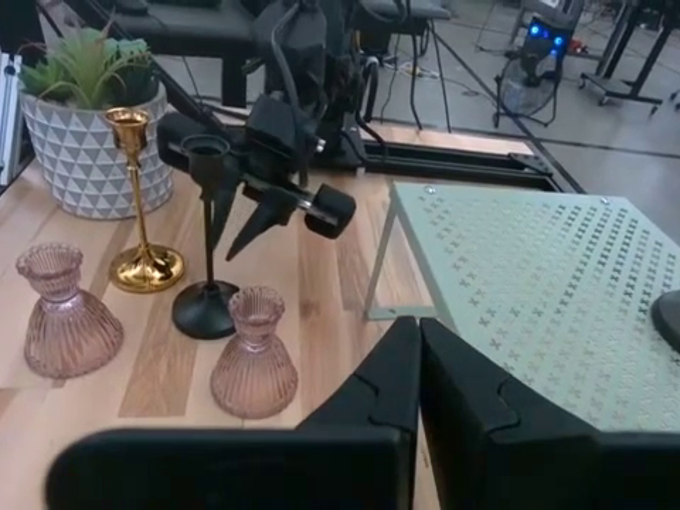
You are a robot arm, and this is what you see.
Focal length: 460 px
Q1. Please determine whether pixel <541, 43> is closer to the camera than pixel <534, 230>.
[a] Yes
[b] No
A1. b

Q2. pixel <667, 94> further than 2 m from cam
[a] No
[b] Yes
A2. b

Q3. Am I right that pixel <12, 463> is closer to the camera than pixel <194, 47>, or not?
[a] Yes
[b] No
A3. a

Q4. Pixel <675, 50> or pixel <520, 462>, which one's closer?
[a] pixel <675, 50>
[b] pixel <520, 462>
A4. b

Q5. Estimate the real-world distance between pixel <675, 50> and pixel <534, 230>.
[a] 5.626 m
[b] 9.431 m
A5. a

Q6. Give me the direct distance from pixel <520, 462> to pixel <541, 43>.
[a] 15.181 m
[b] 7.948 m
[c] 4.161 m
A6. c

